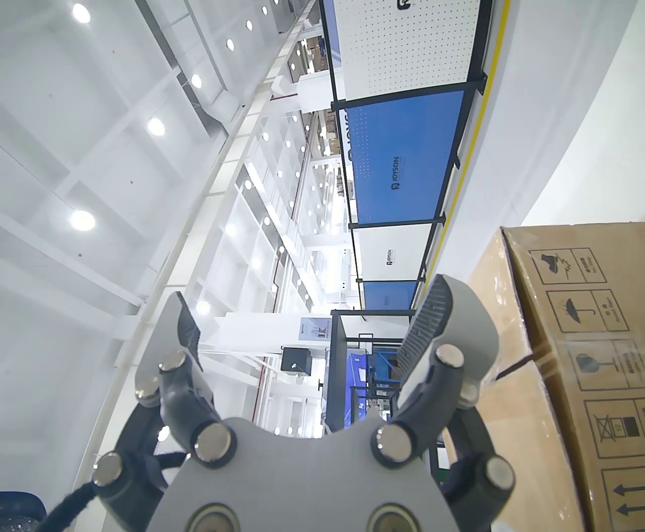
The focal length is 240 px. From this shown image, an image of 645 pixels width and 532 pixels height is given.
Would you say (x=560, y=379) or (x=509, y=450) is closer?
(x=560, y=379)

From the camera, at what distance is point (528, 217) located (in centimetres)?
41.3

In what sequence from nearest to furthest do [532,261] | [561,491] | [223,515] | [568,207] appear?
[223,515]
[561,491]
[532,261]
[568,207]

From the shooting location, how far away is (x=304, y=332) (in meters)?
4.117

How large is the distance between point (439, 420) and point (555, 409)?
16.1cm

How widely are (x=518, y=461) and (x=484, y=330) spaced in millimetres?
206

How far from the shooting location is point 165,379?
0.074 metres

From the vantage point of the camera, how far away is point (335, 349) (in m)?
0.934

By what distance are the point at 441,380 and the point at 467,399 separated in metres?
0.016

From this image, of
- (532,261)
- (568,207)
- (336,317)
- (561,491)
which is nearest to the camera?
(561,491)

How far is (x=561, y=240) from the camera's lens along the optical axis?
18.7cm

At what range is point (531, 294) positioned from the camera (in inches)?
6.83

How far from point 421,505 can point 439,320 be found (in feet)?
0.169

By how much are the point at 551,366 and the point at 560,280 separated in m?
0.065

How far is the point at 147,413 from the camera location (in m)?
0.073

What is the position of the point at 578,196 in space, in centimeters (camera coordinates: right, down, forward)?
(34.9, -9.1, 29.4)

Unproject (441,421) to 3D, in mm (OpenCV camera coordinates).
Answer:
(33, 42, 63)

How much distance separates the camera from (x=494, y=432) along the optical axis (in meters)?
0.228

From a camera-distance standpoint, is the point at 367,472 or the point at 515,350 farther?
the point at 515,350

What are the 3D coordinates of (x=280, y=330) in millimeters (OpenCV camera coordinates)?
(-612, 1167, 4222)

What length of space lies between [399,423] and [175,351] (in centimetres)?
7.4

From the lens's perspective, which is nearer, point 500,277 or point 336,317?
point 500,277

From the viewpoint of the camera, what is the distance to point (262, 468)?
0.174 feet
